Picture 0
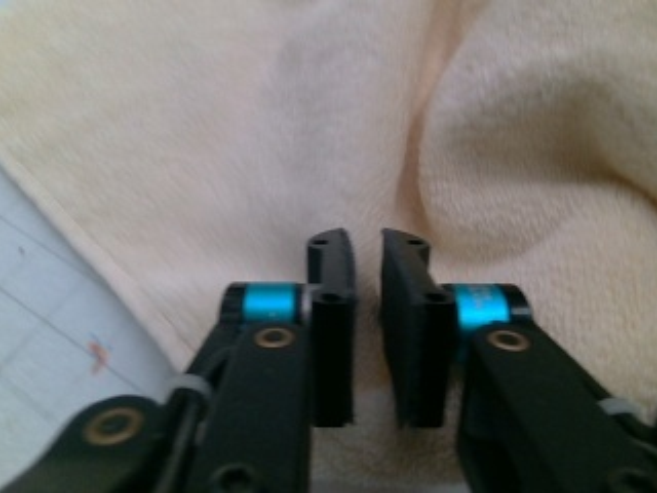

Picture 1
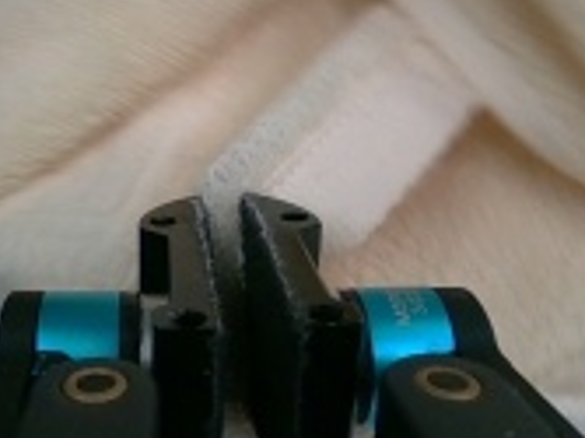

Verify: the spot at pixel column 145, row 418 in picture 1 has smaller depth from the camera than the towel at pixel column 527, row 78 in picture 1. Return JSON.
{"result": true}
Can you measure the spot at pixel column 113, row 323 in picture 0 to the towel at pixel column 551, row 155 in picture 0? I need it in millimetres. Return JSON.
{"result_mm": 150}
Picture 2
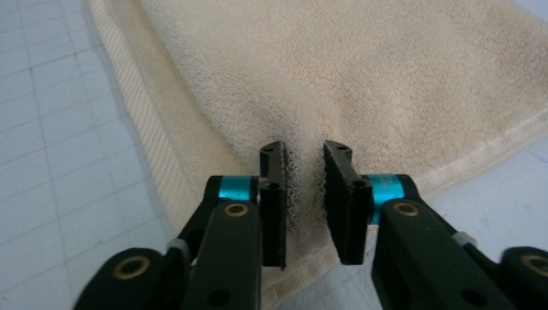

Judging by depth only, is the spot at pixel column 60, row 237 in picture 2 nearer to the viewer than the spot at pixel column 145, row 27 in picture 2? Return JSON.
{"result": true}
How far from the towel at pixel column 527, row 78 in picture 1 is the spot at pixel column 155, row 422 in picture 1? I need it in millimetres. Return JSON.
{"result_mm": 98}
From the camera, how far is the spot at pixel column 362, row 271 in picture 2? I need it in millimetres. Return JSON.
{"result_mm": 105}
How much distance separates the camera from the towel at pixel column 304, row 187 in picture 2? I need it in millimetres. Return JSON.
{"result_mm": 97}
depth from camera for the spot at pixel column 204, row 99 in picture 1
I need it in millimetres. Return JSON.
{"result_mm": 139}
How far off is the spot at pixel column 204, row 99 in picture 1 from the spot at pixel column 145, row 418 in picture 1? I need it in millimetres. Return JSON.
{"result_mm": 84}
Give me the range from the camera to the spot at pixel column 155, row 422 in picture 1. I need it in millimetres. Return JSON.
{"result_mm": 66}
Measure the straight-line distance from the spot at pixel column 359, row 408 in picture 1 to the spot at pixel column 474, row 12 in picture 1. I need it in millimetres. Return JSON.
{"result_mm": 85}
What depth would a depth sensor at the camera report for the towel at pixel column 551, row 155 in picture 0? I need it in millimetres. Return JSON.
{"result_mm": 137}
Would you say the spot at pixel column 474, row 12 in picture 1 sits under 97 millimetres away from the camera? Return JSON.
{"result": false}
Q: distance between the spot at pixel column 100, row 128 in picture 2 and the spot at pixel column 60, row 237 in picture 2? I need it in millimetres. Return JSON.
{"result_mm": 52}
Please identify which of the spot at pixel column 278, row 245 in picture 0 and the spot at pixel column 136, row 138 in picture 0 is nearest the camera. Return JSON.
{"result": "spot at pixel column 278, row 245 in picture 0"}
